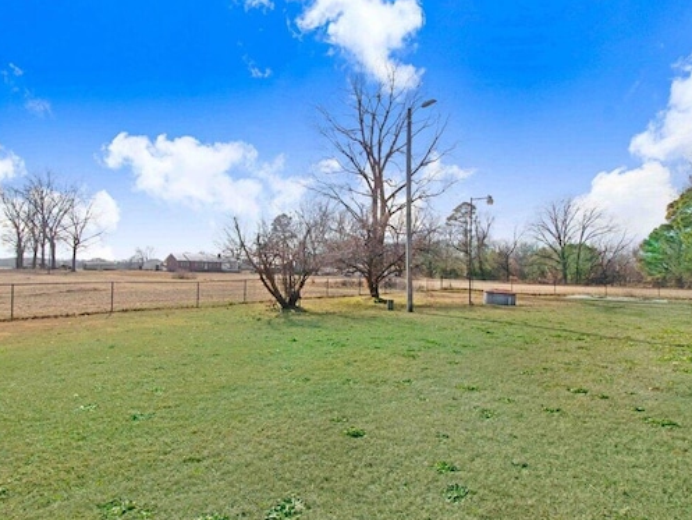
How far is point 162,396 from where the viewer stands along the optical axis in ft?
17.3

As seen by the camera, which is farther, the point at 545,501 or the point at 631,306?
the point at 631,306

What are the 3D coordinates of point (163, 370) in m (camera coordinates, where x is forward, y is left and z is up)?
(6.72, 3.03, -1.83)

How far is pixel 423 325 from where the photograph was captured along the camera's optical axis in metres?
12.8

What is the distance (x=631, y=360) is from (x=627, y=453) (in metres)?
5.09

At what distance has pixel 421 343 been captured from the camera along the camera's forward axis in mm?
9496

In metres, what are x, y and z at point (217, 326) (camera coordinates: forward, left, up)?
(12.18, 3.83, -2.01)

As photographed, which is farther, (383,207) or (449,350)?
(383,207)

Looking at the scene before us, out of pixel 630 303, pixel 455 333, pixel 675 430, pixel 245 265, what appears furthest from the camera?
pixel 630 303

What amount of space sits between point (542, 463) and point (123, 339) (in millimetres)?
9458

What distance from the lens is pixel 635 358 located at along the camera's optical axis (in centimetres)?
795

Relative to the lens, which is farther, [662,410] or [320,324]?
[320,324]

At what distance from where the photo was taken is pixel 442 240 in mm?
43369

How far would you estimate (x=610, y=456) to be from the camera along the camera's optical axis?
11.7 ft

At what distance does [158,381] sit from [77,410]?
55.5 inches

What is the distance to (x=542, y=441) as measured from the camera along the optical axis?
3.89 metres

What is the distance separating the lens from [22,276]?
4523 centimetres

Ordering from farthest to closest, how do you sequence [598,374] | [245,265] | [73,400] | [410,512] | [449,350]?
[245,265], [449,350], [598,374], [73,400], [410,512]

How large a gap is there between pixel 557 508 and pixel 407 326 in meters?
9.73

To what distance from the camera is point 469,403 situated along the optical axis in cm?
507

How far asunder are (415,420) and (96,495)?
3.01 metres

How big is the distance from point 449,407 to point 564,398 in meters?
1.66

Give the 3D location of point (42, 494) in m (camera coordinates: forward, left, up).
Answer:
(2.85, 2.17, -1.67)
